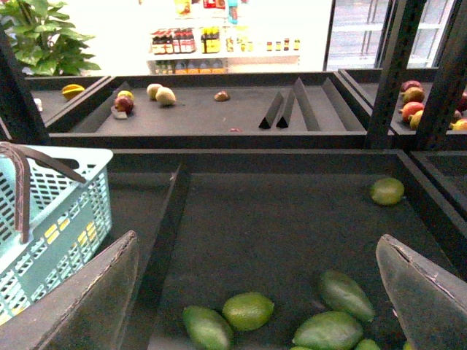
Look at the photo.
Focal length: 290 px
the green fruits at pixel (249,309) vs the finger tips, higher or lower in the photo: Lower.
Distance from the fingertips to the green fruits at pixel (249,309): 41.1 cm.
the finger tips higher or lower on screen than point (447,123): Lower.
